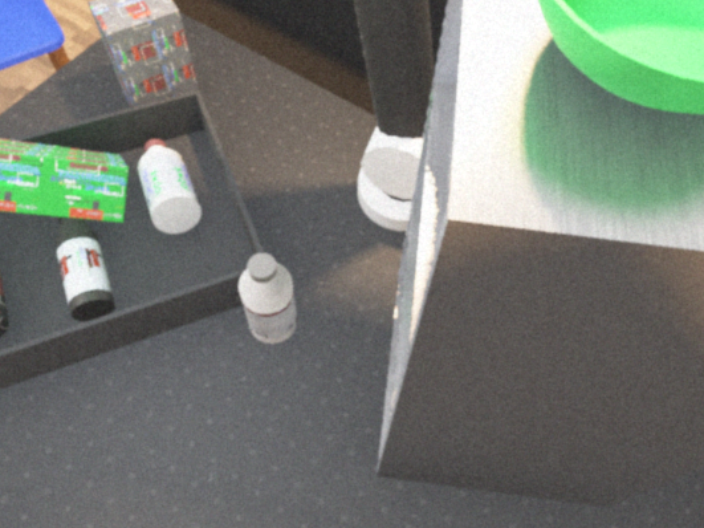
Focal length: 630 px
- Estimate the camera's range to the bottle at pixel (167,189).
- 79.6 cm
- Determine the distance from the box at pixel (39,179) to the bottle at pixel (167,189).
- 17.3 cm
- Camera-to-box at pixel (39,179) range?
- 64.6 cm
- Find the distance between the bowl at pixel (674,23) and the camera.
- 31.3 cm
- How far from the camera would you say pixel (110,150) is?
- 90.9 cm
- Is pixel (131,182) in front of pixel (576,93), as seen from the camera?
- Nope
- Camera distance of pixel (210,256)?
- 84.0 cm
